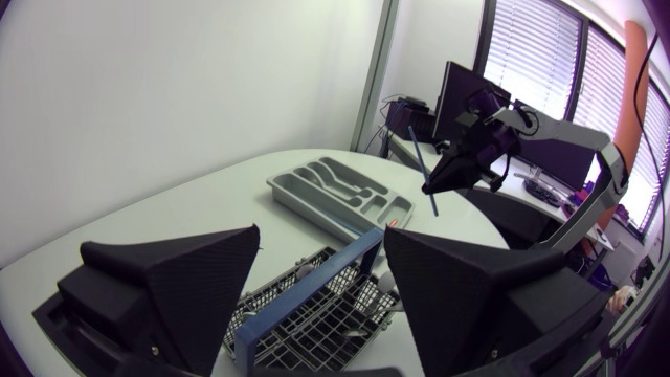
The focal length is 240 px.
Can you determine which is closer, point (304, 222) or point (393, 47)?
point (304, 222)

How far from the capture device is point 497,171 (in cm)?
133.2

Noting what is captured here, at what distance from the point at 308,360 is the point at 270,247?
0.312 m

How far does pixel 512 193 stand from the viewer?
1.048 metres

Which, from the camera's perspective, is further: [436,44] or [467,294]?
[436,44]

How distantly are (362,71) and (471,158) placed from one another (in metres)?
1.150

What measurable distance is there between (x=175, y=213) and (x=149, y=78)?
343 millimetres

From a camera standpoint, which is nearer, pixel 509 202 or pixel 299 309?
pixel 299 309

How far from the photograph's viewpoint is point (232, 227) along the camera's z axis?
517 mm

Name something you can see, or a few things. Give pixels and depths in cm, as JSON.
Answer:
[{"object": "basket", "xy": [313, 313], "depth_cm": 24.7}]

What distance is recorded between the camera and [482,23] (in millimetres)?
1591

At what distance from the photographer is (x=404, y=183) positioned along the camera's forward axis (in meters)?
0.886

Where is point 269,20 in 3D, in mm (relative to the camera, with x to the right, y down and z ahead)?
(-184, -498, 658)

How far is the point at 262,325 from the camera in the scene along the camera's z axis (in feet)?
0.478

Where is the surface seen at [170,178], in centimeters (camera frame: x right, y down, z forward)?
(-45.3, 2.3, 58.8)

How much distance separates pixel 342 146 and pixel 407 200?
2.676 ft

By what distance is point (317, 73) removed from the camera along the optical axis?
99.4 centimetres

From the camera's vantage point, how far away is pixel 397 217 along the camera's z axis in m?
0.669
